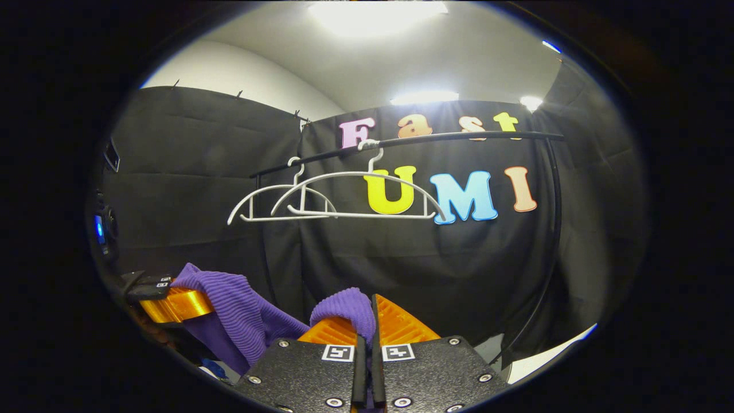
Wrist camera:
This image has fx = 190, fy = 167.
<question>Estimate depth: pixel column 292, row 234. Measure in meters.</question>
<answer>1.093 meters</answer>
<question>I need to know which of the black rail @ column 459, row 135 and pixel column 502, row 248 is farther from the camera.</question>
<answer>Pixel column 502, row 248</answer>
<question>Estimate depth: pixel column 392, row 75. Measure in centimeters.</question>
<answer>185.1 centimeters</answer>
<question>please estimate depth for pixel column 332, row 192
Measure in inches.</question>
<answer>45.8 inches</answer>
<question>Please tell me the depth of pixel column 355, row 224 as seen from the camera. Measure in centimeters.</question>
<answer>104.2 centimeters</answer>
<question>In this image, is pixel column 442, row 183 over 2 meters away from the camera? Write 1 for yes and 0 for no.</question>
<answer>0</answer>
